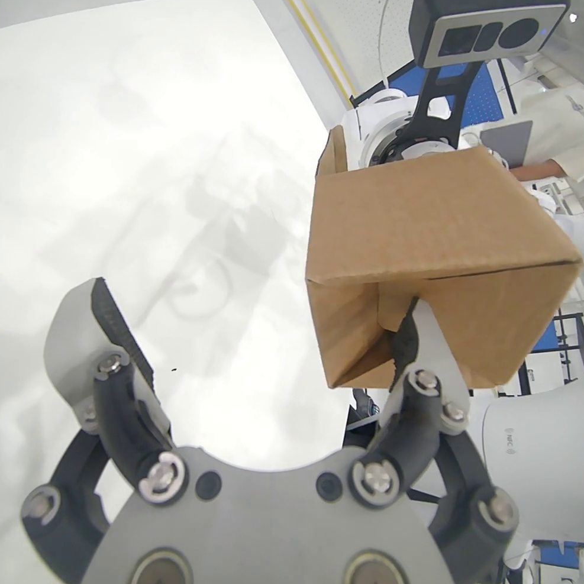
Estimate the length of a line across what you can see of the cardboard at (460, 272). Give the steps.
Physical span: about 8.2 cm
Opposite edges: (307, 253), (571, 286)
Apparent span = sqrt((571 - 307)^2 + (286 - 253)^2) = 266 px
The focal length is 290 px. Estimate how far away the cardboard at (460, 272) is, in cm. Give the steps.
Distance from the camera = focal length * physical span / apparent span = 290 * 8.2 / 266 = 8.9 cm
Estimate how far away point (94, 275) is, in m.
0.217
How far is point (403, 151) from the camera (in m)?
0.213
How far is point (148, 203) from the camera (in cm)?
26.6
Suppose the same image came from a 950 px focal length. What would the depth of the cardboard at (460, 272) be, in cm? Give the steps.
Distance from the camera = focal length * physical span / apparent span = 950 * 8.2 / 266 = 29.3 cm
